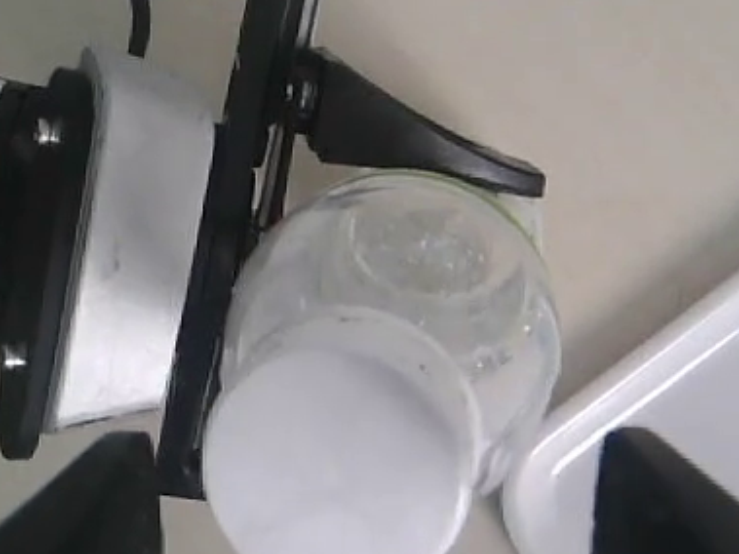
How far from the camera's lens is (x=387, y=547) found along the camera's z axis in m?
0.132

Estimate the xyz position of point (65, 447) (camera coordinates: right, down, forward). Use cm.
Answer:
(-11.7, 6.5, 37.6)

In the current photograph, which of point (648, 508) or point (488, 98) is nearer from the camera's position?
point (648, 508)

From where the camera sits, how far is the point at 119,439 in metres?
0.113

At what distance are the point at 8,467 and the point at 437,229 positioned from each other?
262mm

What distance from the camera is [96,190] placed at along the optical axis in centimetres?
17.2

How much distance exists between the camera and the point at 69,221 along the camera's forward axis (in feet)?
0.574

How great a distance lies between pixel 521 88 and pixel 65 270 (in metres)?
0.228

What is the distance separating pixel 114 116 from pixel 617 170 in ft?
0.749

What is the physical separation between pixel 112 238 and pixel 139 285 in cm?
1.1

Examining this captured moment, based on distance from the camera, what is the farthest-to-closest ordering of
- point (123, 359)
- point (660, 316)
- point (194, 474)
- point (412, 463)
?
point (660, 316) > point (194, 474) > point (123, 359) > point (412, 463)

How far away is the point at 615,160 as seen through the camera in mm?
353

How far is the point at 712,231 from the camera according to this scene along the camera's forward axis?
0.346m

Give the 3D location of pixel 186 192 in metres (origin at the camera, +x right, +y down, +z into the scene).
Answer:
(-0.035, -0.016, 0.181)

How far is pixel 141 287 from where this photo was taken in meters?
0.180

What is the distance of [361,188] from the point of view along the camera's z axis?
0.191 meters

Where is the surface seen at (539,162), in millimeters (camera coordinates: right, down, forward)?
(63, -43, 357)

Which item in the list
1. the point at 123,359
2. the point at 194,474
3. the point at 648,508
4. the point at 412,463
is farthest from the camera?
the point at 194,474

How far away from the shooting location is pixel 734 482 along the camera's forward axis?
33.5 centimetres

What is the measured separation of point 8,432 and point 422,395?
0.311 ft

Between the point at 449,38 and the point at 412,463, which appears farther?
the point at 449,38

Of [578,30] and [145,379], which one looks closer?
[145,379]

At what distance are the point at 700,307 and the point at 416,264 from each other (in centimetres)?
19.7
